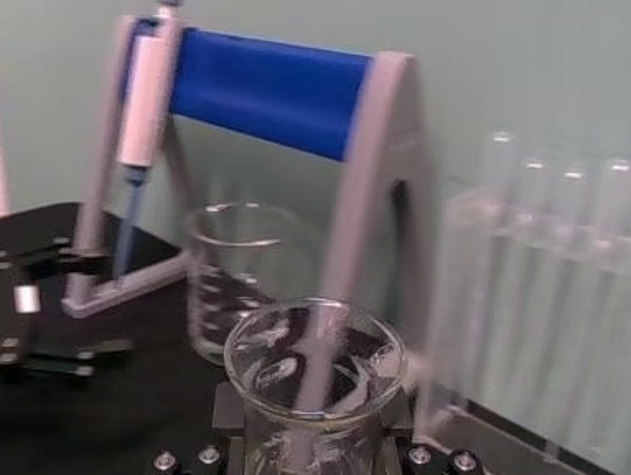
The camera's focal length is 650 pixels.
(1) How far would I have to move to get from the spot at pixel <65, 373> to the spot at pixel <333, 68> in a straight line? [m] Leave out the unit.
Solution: 0.246
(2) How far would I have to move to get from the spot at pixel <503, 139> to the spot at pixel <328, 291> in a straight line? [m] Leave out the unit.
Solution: 0.141
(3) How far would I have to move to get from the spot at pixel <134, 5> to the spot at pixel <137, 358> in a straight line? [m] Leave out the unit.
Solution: 0.386
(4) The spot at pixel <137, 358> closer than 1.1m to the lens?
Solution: Yes
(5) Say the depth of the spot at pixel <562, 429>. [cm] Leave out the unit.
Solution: 48.1
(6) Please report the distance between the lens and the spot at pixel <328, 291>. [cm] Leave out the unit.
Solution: 41.8
